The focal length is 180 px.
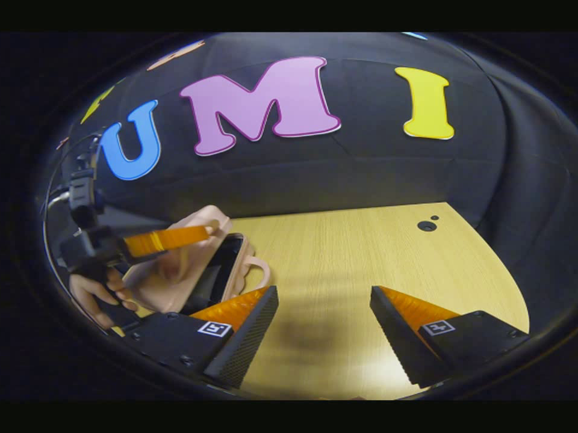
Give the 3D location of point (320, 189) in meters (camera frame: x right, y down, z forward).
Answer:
(0.086, -0.087, 0.509)

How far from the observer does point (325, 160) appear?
436 mm

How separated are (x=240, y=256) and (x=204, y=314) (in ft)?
0.987

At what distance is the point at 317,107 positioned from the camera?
1.076 feet

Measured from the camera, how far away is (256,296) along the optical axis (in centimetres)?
12.6

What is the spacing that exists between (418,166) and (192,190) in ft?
2.284

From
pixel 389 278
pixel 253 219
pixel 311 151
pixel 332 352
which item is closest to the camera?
pixel 332 352

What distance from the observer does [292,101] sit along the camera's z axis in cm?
32.0

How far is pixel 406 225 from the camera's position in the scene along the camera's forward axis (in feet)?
1.386

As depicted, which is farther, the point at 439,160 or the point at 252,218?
the point at 252,218

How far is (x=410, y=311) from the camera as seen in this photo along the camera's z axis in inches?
3.08

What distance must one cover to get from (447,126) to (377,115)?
8.93 inches

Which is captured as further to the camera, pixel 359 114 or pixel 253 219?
pixel 253 219

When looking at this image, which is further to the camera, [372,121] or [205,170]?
[205,170]

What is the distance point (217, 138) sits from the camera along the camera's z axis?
39.2 cm

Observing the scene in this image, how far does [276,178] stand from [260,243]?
0.209 m

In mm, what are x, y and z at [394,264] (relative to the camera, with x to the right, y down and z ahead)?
(221, 115, 328)

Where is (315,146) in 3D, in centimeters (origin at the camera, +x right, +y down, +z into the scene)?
(5.6, -19.4, 40.7)

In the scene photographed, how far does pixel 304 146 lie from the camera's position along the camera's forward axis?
0.410 meters

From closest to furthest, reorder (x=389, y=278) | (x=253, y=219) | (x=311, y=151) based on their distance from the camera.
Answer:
(x=389, y=278) → (x=311, y=151) → (x=253, y=219)

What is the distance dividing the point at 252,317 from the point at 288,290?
27.6cm

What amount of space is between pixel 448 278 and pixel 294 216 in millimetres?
485

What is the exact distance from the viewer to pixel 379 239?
0.407 meters
